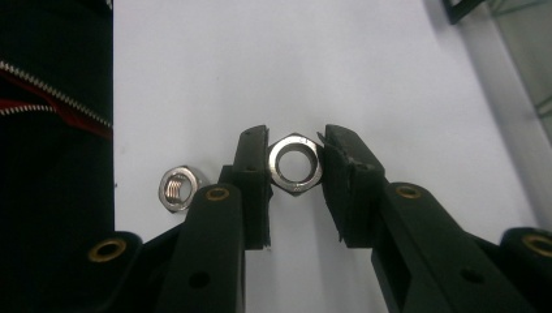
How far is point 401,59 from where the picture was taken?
0.130 m

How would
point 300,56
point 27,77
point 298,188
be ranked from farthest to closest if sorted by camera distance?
1. point 27,77
2. point 300,56
3. point 298,188

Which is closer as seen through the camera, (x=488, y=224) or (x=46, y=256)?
(x=488, y=224)

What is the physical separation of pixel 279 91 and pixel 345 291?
0.310 ft

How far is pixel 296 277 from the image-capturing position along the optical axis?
119 mm

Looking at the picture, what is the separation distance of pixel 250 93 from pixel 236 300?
0.115 m

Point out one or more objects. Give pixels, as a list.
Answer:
- steel hex nut [296,163]

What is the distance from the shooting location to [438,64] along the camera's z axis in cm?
12.5

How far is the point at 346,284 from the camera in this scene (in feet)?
0.374

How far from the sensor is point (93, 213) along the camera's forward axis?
17.3 centimetres

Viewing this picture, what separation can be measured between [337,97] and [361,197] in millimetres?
72

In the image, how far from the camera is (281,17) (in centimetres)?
15.1

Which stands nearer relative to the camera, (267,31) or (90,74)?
(267,31)

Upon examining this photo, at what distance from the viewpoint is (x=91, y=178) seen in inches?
7.11

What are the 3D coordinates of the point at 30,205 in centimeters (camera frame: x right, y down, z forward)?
(-15.0, 3.0, 17.2)

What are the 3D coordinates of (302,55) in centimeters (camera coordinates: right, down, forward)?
(1.4, -5.1, 14.3)

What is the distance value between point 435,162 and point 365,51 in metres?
0.060

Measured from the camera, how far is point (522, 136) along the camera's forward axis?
11.0cm
